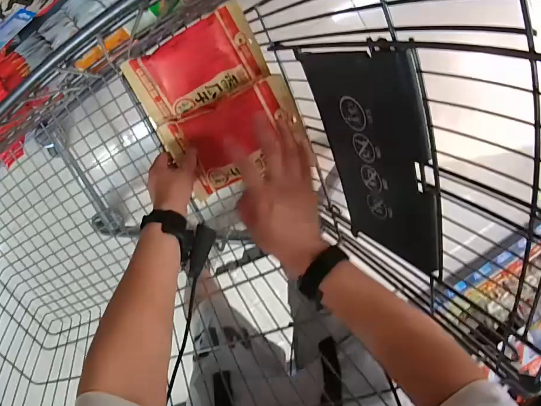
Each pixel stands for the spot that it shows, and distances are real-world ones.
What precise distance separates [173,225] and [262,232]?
4.57 inches

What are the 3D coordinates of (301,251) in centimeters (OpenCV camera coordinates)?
(3.4, 5.3, 39.6)

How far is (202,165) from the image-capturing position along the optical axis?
559mm

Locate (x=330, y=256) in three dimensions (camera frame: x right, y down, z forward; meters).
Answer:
(0.070, 0.061, 0.413)

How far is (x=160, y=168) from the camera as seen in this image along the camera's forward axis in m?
0.516

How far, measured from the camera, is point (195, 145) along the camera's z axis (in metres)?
0.540

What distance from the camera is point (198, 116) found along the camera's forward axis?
52.1 centimetres

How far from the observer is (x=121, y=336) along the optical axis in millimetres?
307

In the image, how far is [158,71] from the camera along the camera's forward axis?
50.7 cm

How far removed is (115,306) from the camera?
340 millimetres

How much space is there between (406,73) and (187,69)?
345 mm

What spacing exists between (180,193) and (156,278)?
0.142 m

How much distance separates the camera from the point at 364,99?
1.143ft

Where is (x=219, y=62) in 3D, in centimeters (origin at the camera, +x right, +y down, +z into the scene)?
(-7.1, -21.6, 51.9)

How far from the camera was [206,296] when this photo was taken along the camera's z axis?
64.0 cm
